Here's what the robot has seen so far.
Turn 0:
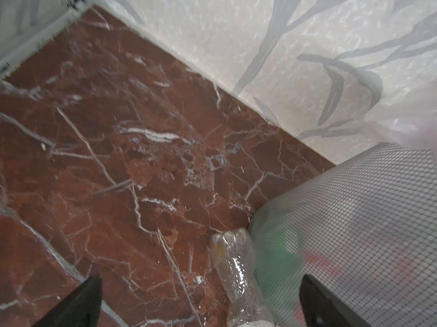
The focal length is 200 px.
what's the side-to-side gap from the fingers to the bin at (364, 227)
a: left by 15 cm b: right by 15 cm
b: right by 15 cm

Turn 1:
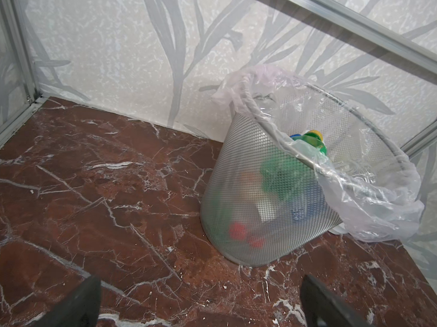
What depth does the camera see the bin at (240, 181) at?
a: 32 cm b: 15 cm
a: 32 cm

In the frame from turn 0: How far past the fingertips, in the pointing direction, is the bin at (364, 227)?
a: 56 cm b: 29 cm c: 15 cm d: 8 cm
d: 8 cm

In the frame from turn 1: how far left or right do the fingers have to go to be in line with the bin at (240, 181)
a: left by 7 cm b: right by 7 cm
b: right by 7 cm

